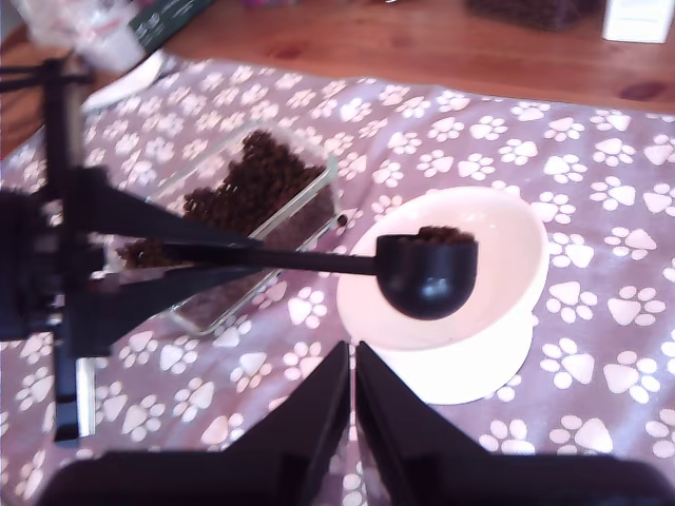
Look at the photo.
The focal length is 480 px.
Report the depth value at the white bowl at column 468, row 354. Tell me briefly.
Approximately 24.8 centimeters.
